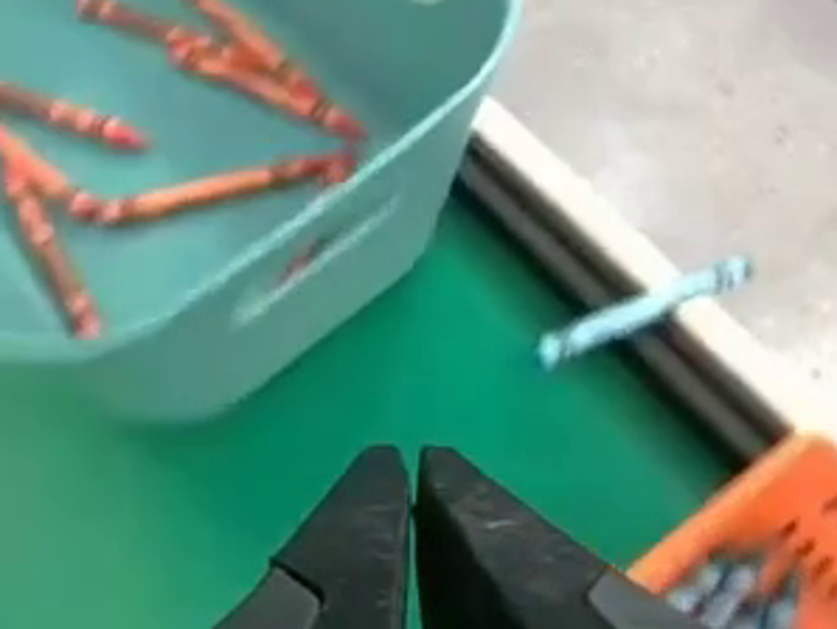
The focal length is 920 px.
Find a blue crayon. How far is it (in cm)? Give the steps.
Position in the image: (610, 324)
Opposite edges: (541, 354), (750, 266)
Size in the image = √((750 − 541)² + (354 − 266)²) = 227 px
Actual size ≈ 8.1 cm
Depth = focal length × actual size ÷ size in the image = 920 × 8.1 ÷ 227 = 32.8 cm
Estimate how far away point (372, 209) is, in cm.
25.9
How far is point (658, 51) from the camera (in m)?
1.392
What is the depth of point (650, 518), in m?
0.307
